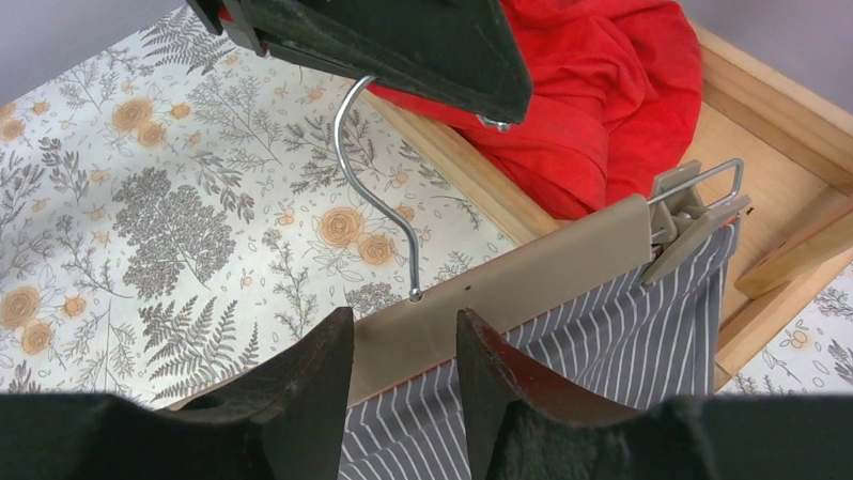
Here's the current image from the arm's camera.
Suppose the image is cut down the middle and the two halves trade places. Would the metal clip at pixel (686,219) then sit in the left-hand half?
Yes
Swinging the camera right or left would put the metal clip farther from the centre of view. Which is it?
Left
